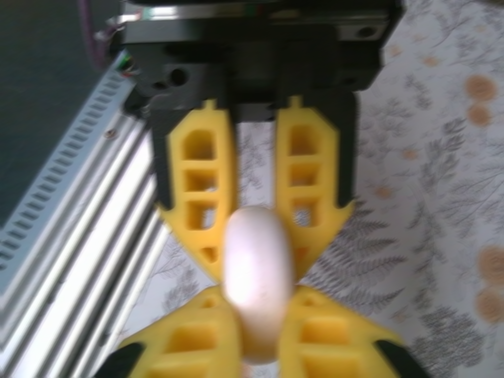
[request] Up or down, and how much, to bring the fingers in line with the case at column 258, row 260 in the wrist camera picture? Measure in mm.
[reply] up by 19
